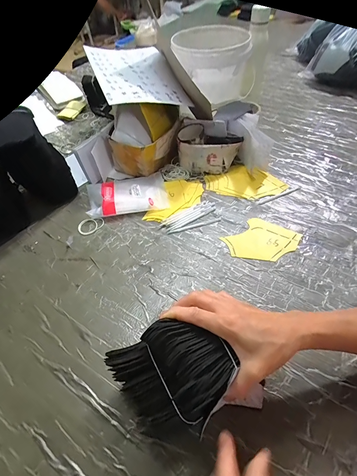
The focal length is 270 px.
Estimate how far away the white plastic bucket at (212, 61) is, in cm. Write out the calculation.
Endpoints: (213, 24), (213, 109)
True size: about 23.2 cm
Size in the image = 109 - 24 = 85 px
Distance = focal length * true size / size in the image = 270 * 23.2 / 85 = 73.7 cm
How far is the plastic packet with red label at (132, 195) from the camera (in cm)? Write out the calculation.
Endpoints: (87, 212), (168, 197)
True size: about 18.7 cm
Size in the image = sqrt((168 - 87)^2 + (212 - 197)^2) = 82 px
Distance = focal length * true size / size in the image = 270 * 18.7 / 82 = 61.6 cm
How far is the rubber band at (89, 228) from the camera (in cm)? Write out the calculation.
Endpoints: (77, 229), (104, 221)
True size: about 5.9 cm
Size in the image = sqrt((104 - 77)^2 + (229 - 221)^2) = 28 px
Distance = focal length * true size / size in the image = 270 * 5.9 / 28 = 56.9 cm
